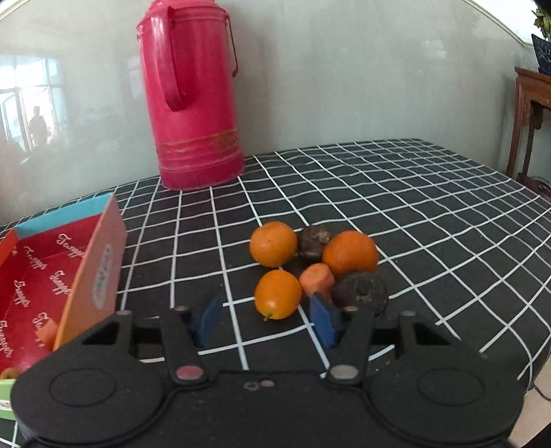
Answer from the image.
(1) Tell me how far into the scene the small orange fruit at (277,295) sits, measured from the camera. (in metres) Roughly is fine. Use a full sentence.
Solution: Along the camera's viewing axis, the small orange fruit at (277,295) is 0.16 m out.
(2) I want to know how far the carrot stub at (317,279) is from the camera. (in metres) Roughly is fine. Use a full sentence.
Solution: Along the camera's viewing axis, the carrot stub at (317,279) is 0.17 m out.
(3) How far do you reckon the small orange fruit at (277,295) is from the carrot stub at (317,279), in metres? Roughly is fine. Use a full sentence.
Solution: The distance separating the small orange fruit at (277,295) and the carrot stub at (317,279) is roughly 0.03 m.
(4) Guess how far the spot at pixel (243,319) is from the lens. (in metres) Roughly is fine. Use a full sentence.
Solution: The camera is separated from the spot at pixel (243,319) by 0.17 m.
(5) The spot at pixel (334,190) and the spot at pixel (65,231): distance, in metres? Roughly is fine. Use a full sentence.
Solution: The distance separating the spot at pixel (334,190) and the spot at pixel (65,231) is roughly 0.35 m.
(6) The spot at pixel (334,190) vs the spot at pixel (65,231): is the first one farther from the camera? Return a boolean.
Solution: True
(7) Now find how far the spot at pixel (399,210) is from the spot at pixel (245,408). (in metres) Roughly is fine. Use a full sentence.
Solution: The estimated distance from the spot at pixel (399,210) to the spot at pixel (245,408) is 0.29 m.
